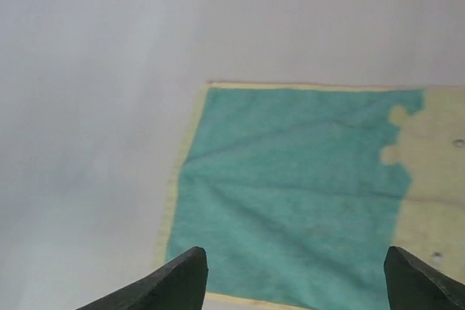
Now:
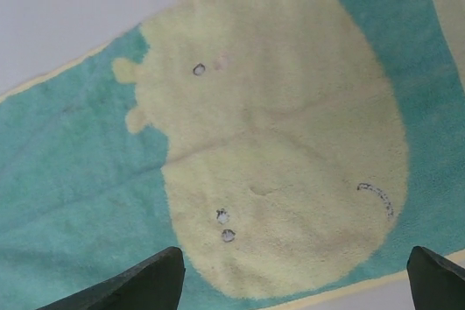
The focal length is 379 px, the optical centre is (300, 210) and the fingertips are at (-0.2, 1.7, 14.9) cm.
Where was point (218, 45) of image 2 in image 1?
out of view
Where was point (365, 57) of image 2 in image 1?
out of view
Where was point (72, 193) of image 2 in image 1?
[310, 182]
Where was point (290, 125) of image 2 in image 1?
out of view
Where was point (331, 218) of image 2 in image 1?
out of view
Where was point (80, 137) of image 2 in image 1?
[337, 145]
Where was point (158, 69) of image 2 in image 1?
[425, 127]
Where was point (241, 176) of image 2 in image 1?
out of view
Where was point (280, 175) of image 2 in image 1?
out of view
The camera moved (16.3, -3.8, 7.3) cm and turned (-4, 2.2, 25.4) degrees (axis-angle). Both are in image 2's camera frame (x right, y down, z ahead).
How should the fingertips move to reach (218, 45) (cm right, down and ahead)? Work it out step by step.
Match in image 1: out of view, so can't triangulate
Estimated depth: about 26.8 cm
Right of the camera = (x - centre x) * depth / focal length = (218 - 300) * 26.8 / 379 = -5.8 cm
Down from the camera = (y - centre y) * depth / focal length = (45 - 210) * 26.8 / 379 = -11.7 cm
From the fingertips = (right, down, depth) - fingertips = (-5.8, -11.7, 26.8) - (-0.2, 1.7, 14.9) = (-5.6, -13.4, 11.9) cm
Would the fingertips close on that exact spot? no
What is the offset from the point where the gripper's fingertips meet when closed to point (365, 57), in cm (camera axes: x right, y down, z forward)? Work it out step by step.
Match in image 1: out of view, so can't triangulate
Estimated depth: about 23.6 cm
Right of the camera = (x - centre x) * depth / focal length = (365 - 300) * 23.6 / 379 = 4.0 cm
Down from the camera = (y - centre y) * depth / focal length = (57 - 210) * 23.6 / 379 = -9.5 cm
From the fingertips = (right, down, depth) - fingertips = (4.0, -9.5, 23.6) - (-0.2, 1.7, 14.9) = (4.2, -11.2, 8.7) cm
Would the fingertips close on that exact spot? no
